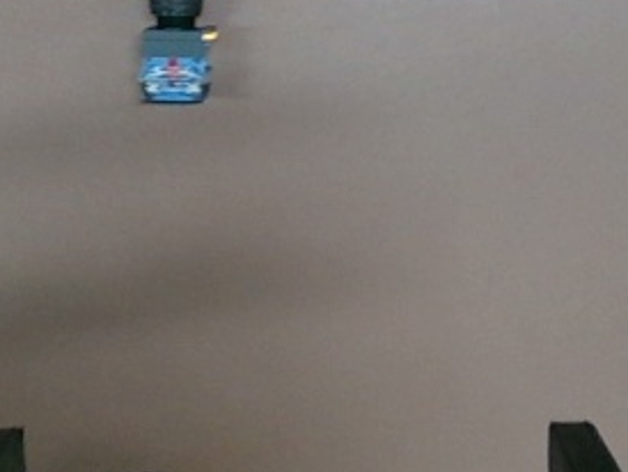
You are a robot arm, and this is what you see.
Q: Tell me the distance from the viewpoint to the surface at [26, 358]. Give it in m.
A: Approximately 0.546 meters
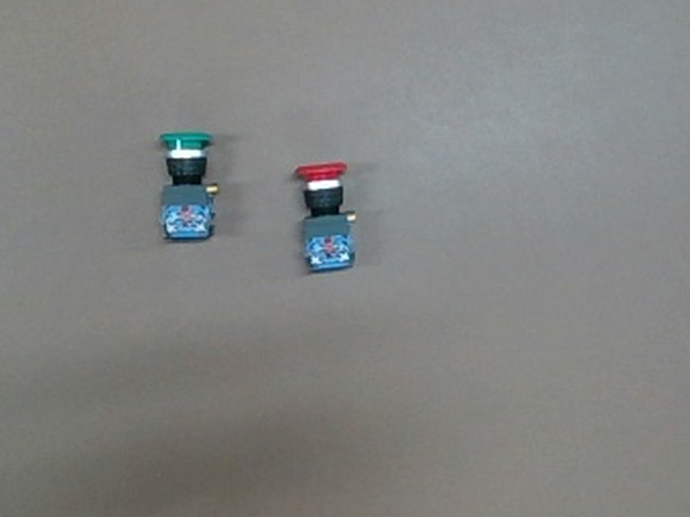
Q: Tell me the distance from the viewpoint to the surface at [98, 116]. Give it in m.
A: Approximately 0.603 meters
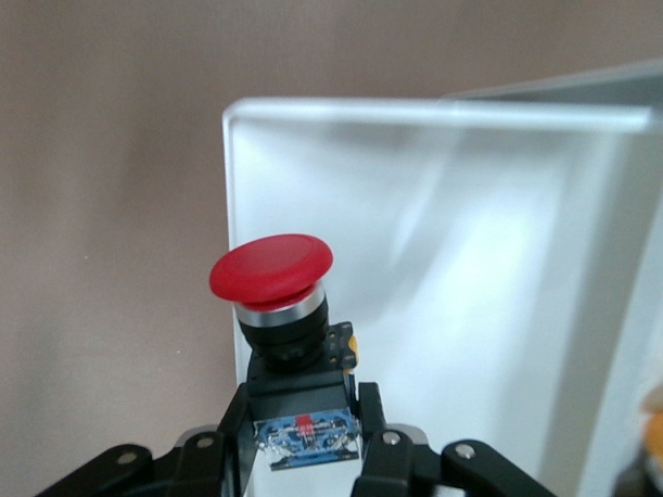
Q: Tell me the distance from the viewpoint to the surface at [499, 256]. Give it in m.
A: Approximately 0.224 meters
